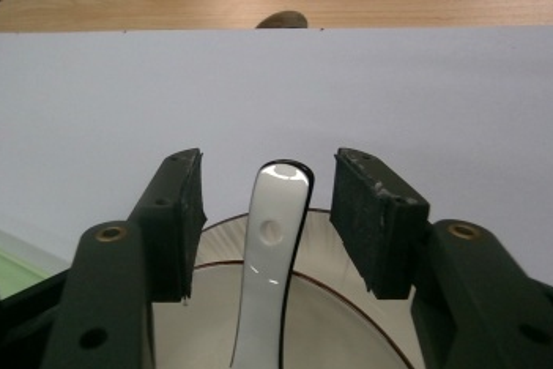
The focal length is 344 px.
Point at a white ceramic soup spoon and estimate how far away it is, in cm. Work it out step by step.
Location: (270, 260)
Opposite edges: (242, 265), (289, 273)
Apparent size = sqrt((289 - 242)**2 + (273 - 265)**2) = 48 px
Physical size ~ 1.4 cm
Depth = focal length * physical size / apparent size = 344 * 1.4 / 48 = 10.0 cm
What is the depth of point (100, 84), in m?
0.31
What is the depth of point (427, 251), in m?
0.08
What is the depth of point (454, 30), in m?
0.20
